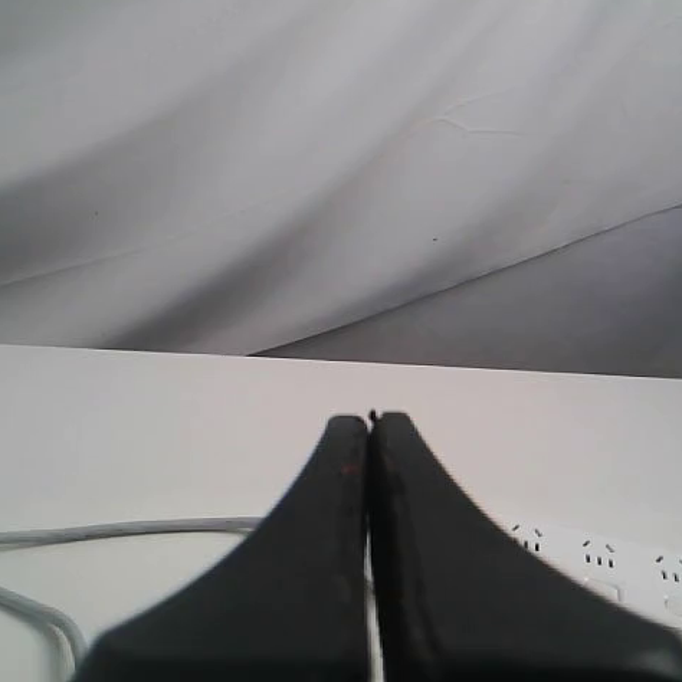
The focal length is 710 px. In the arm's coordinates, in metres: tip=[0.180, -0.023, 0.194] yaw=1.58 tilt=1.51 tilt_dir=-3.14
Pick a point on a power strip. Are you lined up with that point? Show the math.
Power strip: at (681, 589)
Spot straight below the gripper: below the image
Offset right in the image ≈ 0.196 m
Offset up in the image ≈ 0.195 m
Image right, in the arm's axes = (cos(yaw), sin(yaw)) = (cos(1.58), sin(1.58)) = (-0.009, 1.000)
Image up, in the arm's axes = (-sin(yaw), cos(yaw)) = (-1.000, -0.009)
Move = offset right × image right + offset up × image up = 0.196 × (-0.009, 1.000) + 0.195 × (-1.000, -0.009) = (-0.197, 0.194) m
Goal = tip + move = (0.180, -0.023) + (-0.197, 0.194) = (-0.017, 0.171) m
Distance to move = √((-0.197)² + 0.194²) = 0.276 m
Lined up (within 0.02 m)? 0.276 ≥ 0.02, so no
